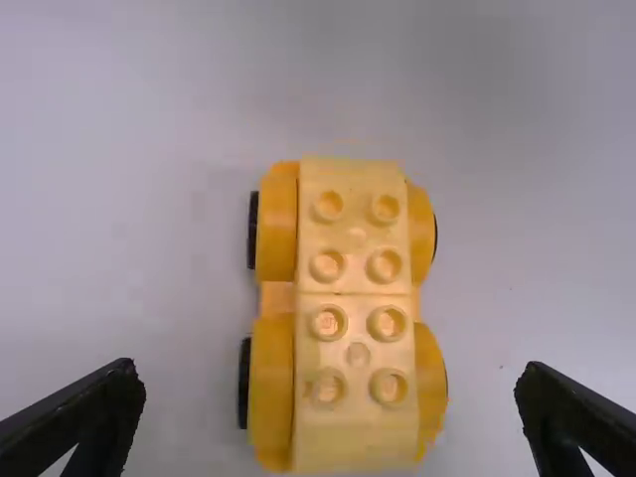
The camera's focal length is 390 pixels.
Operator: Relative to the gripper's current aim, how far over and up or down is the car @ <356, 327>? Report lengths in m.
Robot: 0.007 m right / 0.009 m up
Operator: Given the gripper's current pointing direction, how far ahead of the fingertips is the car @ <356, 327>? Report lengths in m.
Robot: 0.011 m
